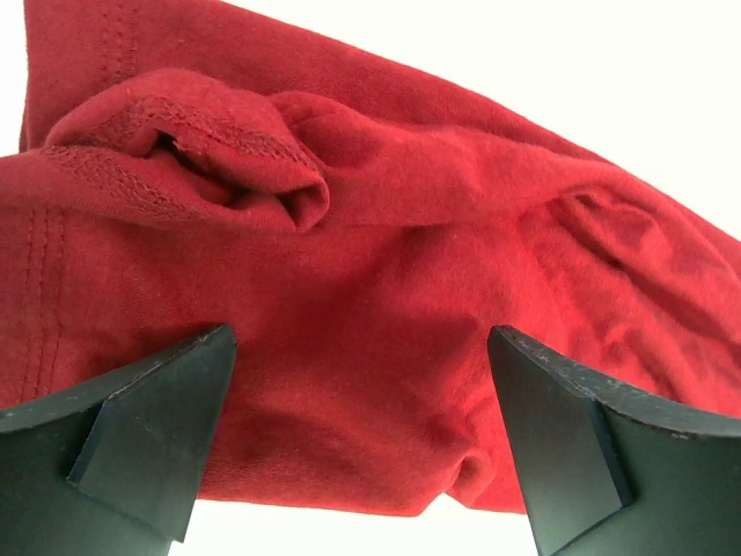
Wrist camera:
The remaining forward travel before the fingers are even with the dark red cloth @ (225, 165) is 1.1 centimetres.
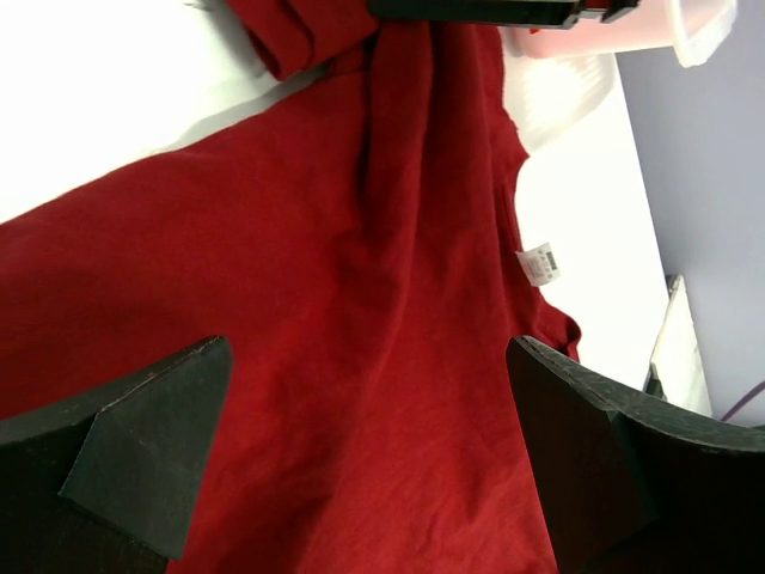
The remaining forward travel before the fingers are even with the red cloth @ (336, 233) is 5.9 centimetres.
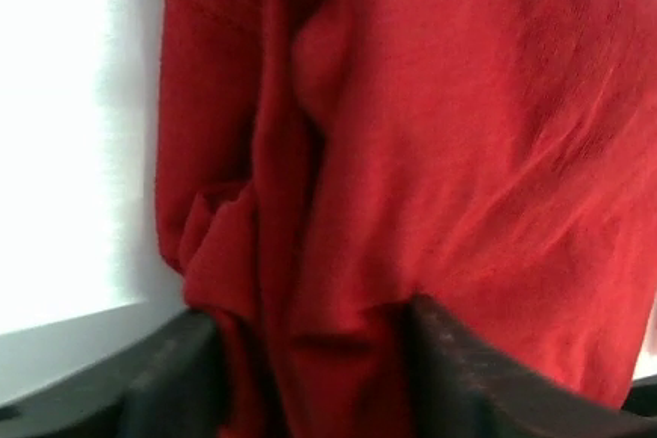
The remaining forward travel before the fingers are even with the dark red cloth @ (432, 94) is 0.8 centimetres.
